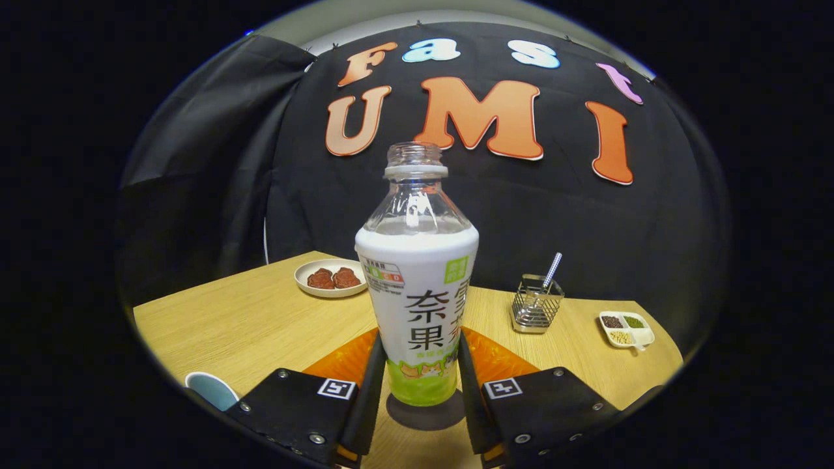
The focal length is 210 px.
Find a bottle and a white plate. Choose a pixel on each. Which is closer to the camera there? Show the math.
Bottle: at (418, 235), depth ≈ 7.8 cm
White plate: at (331, 264), depth ≈ 53.2 cm
Compare the depths: 7.8 < 53.2
Closer: bottle
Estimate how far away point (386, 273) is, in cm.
8.2
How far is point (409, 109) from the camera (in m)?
0.506
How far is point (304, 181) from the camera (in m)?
0.720
